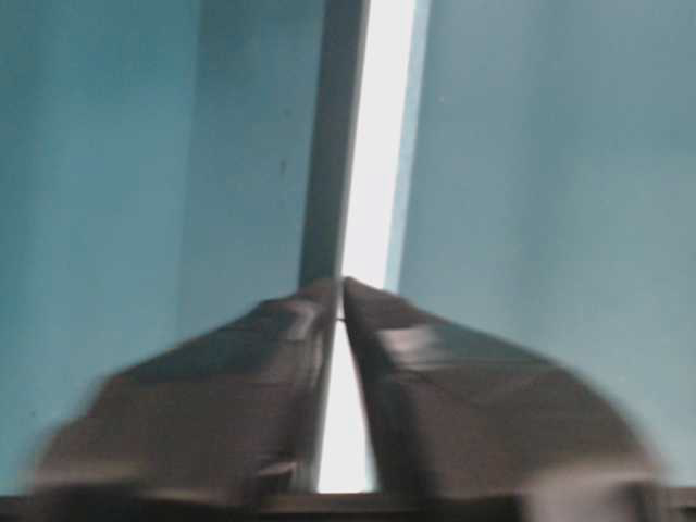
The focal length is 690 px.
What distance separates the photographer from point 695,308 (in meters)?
0.289

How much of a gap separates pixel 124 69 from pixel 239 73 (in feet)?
0.149

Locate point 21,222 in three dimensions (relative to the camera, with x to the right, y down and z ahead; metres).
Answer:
(-0.126, -0.014, 0.276)

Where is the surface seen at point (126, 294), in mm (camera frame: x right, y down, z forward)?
(-85, 15, 281)

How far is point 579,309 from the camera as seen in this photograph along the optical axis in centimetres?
29.0

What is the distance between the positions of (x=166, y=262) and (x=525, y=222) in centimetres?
14.8

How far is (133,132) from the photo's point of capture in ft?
0.901

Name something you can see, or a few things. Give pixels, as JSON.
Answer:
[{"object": "board", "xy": [380, 131]}]

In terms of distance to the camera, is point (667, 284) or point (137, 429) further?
point (667, 284)

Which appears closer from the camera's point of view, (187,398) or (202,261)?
(187,398)

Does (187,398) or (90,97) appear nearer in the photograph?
(187,398)

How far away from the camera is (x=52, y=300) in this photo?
0.918ft

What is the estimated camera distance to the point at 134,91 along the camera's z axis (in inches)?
10.75

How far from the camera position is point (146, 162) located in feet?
0.907

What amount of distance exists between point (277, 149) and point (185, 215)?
46 mm

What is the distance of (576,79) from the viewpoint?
28.0 cm

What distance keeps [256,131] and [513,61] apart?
0.108 meters

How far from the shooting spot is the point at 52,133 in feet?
0.896
